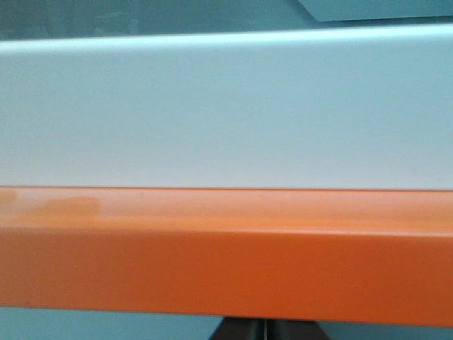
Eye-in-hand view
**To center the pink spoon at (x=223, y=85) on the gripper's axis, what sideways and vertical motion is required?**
No pink spoon in this image.

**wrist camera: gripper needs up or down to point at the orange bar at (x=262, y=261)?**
Up.

